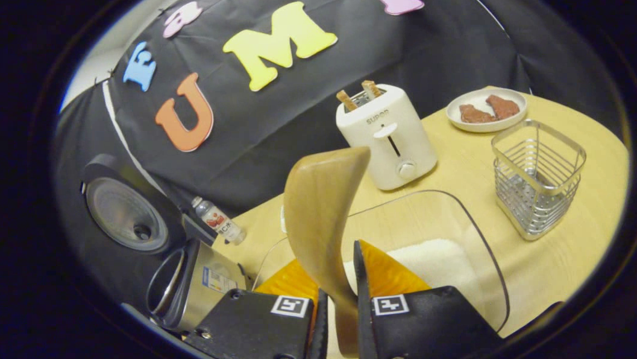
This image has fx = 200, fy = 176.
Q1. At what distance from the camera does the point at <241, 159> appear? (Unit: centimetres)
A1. About 68.9 cm

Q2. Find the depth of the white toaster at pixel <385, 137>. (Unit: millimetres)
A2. About 258 mm

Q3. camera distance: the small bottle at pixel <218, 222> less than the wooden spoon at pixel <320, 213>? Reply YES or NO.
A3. NO

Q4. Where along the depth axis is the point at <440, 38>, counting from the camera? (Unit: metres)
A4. About 0.378 m

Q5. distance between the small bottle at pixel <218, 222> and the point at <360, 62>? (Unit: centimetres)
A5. About 68.4 cm

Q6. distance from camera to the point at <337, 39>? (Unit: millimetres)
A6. About 461 mm

